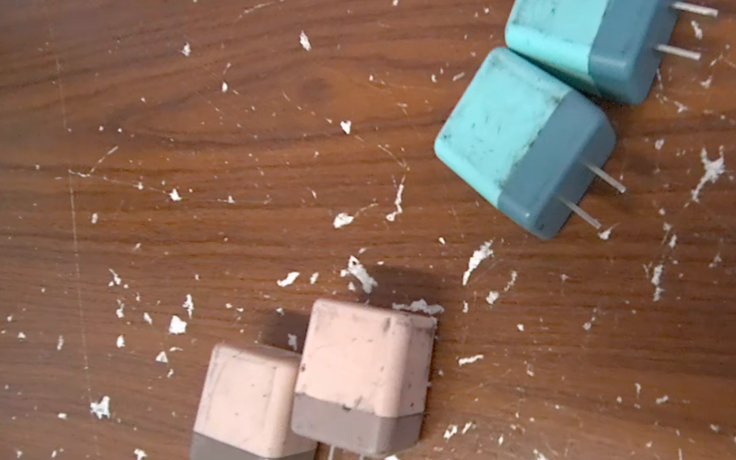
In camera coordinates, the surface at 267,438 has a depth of 8 in.
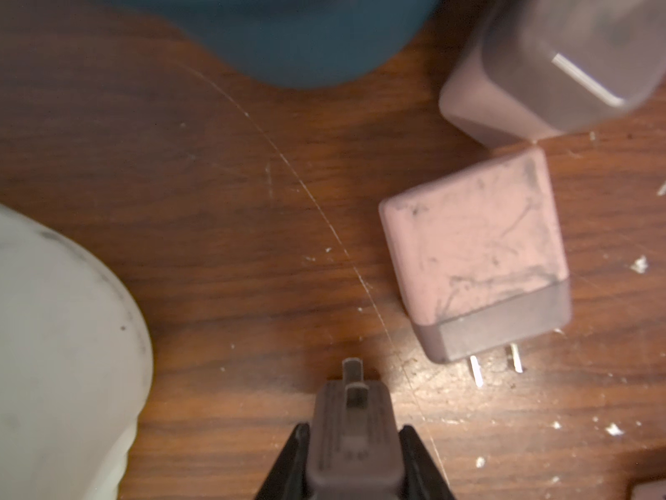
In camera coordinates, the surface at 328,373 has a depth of 4 in.
